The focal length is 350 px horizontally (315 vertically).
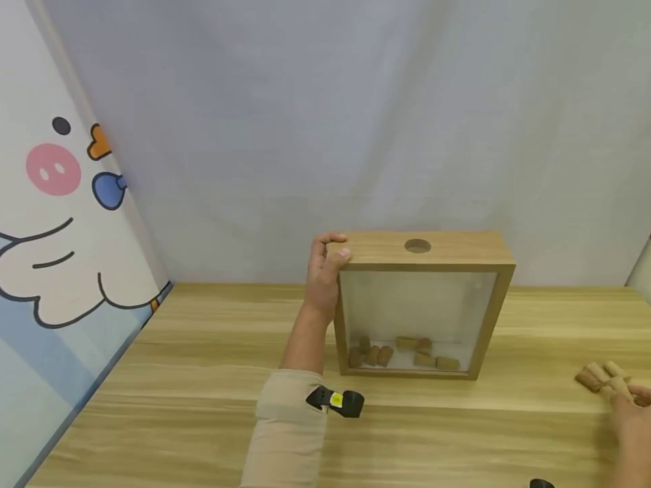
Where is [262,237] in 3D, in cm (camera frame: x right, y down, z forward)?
(-13.8, -1.6, 76.6)

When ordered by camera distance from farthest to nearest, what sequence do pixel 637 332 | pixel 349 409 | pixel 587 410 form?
pixel 637 332 → pixel 587 410 → pixel 349 409

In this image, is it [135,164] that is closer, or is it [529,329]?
[529,329]

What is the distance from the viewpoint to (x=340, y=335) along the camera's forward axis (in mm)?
520

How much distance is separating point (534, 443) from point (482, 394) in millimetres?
90

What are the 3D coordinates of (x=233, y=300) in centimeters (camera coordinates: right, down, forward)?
(-20.4, 14.0, 78.6)

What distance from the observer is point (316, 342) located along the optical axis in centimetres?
40.1

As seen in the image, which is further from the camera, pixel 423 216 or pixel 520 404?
pixel 423 216

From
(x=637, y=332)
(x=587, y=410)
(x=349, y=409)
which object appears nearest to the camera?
(x=349, y=409)

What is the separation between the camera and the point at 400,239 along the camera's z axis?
446 millimetres

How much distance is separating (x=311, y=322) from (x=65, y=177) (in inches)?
19.28

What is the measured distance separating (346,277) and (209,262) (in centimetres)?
39.7

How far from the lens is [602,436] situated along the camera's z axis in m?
0.448

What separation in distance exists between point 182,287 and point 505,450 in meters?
0.721

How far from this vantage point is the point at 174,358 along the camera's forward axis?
64.7cm

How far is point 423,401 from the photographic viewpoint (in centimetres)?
51.8

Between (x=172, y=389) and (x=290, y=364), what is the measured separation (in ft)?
1.006

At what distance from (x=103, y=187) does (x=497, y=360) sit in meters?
0.770

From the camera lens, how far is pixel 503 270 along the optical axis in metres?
0.398

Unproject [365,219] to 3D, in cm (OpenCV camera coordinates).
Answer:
(8.2, -5.5, 70.0)

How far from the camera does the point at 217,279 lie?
0.837 meters

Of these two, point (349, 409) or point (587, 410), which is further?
point (587, 410)

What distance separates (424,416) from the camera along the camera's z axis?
1.652 ft
